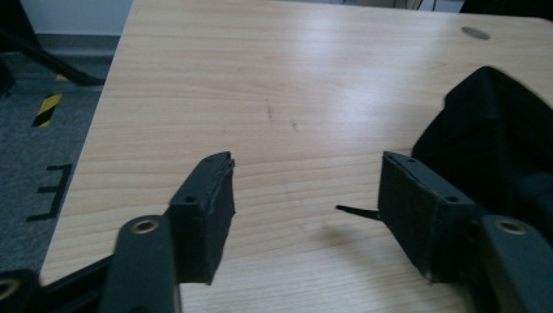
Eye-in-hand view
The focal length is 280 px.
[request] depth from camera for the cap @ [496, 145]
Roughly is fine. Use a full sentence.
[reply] The photo places the cap @ [496, 145] at a depth of 155 millimeters.
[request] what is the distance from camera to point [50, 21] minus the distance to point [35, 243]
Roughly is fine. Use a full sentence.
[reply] Along the optical axis, point [50, 21] is offset behind point [35, 243] by 475 millimeters.
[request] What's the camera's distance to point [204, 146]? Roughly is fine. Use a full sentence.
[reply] The camera sees point [204, 146] at a depth of 227 millimeters.
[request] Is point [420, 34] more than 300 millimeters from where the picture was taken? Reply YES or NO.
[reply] YES.
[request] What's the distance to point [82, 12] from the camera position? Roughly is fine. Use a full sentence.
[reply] Point [82, 12] appears at a camera distance of 1246 millimeters.
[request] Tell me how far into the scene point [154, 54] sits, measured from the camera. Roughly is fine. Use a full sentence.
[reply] Point [154, 54] lies at roughly 307 millimeters from the camera.
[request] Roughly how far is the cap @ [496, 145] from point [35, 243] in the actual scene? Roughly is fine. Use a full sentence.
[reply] Between the cap @ [496, 145] and point [35, 243], the distance is 1022 millimeters.
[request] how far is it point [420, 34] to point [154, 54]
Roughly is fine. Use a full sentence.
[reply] From point [420, 34] to point [154, 54] it is 396 millimeters.
